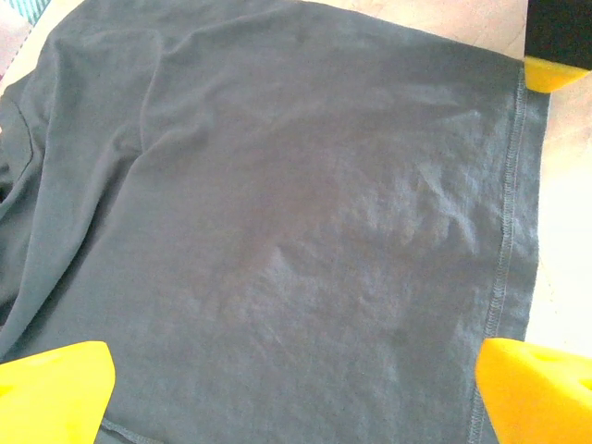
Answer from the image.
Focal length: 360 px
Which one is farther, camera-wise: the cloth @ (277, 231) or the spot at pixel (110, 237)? the spot at pixel (110, 237)
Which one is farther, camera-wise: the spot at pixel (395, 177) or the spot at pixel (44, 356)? the spot at pixel (395, 177)
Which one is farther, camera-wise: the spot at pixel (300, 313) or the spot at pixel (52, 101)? the spot at pixel (52, 101)
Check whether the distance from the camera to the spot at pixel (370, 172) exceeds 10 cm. yep
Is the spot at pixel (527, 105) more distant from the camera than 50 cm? nope
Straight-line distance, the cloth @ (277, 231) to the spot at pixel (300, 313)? 6.5 cm
